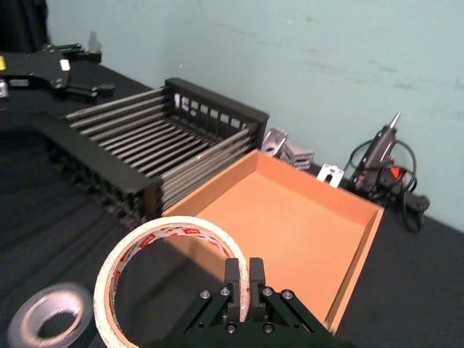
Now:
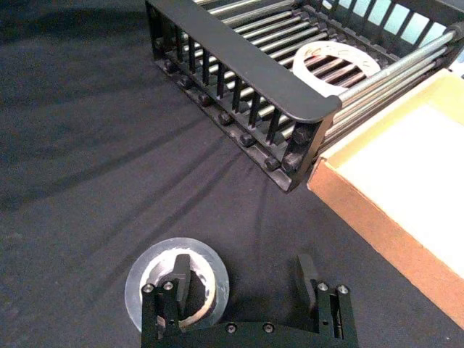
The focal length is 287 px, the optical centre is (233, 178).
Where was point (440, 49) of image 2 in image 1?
[244, 138]
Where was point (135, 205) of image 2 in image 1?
[27, 271]
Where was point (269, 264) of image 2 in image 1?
[130, 293]
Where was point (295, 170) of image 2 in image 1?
hidden
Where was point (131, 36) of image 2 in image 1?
[33, 149]
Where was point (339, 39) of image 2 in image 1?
[196, 136]
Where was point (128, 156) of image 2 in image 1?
[24, 238]
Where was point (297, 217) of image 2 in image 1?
[154, 259]
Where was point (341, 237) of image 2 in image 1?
[185, 267]
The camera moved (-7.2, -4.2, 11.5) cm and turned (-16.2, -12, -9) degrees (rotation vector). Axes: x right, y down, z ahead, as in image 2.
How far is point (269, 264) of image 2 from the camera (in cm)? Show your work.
In image 1: (130, 293)
Lens distortion: small
Without the rotation = (130, 293) rotated by (16.2, 12, 9) degrees = (189, 192)
Parallax in x = 189 - 269 = -80 px
Pixels from centre = 189 - 233 = -44 px
Depth = (focal length × move right - pixels from centre × move ahead) / parallax = (287 × (-7.2) - (-44) × 11.5) / (-80) = (-2066.4 - (-506)) / (-80) = -1560.4 / (-80) = 19.5 cm
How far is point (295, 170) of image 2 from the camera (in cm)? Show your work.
In image 1: hidden, so can't triangulate
Depth ≈ 21.2 cm
